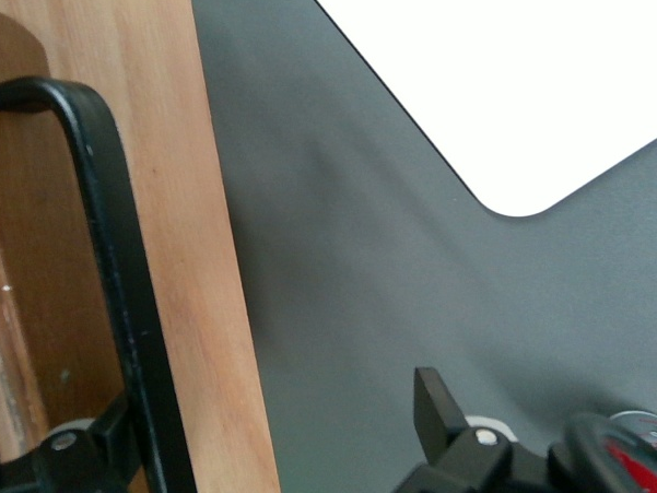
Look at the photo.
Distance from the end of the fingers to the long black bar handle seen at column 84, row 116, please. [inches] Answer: The long black bar handle seen at column 84, row 116 lies roughly 4.2 inches from the fingertips.
